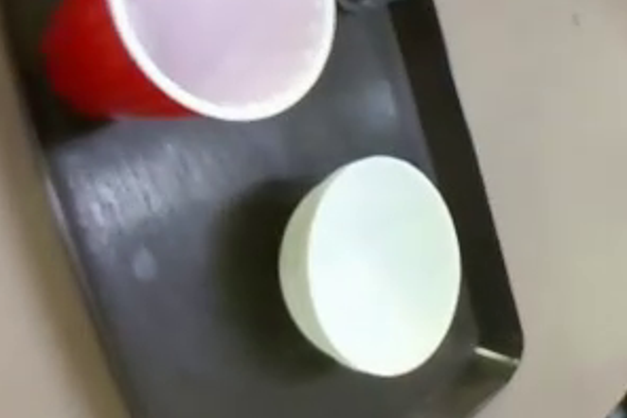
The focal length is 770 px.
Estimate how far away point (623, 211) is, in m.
0.73
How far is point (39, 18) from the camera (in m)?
0.33
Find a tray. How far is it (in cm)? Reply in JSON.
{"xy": [170, 206], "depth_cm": 37.7}
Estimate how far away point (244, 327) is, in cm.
40.3
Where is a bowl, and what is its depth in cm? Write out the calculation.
Position in the image: (367, 270)
Edge pixels: (370, 158), (370, 372)
Apparent size = 372 - 158 = 214 px
Actual size ≈ 11.2 cm
Depth = focal length · actual size / apparent size = 770 · 11.2 / 214 = 40.3 cm
